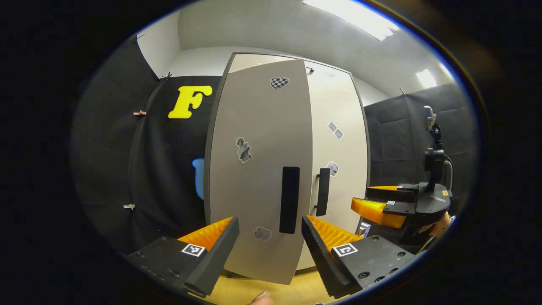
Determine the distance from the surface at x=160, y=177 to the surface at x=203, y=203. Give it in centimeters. 38.1 centimeters.
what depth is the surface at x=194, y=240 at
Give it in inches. 3.1 inches.
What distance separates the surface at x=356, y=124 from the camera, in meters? 0.411 meters.
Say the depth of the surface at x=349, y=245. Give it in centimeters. 6.3 centimeters.
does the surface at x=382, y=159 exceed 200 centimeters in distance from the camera No.
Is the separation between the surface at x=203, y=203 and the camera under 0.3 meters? No.
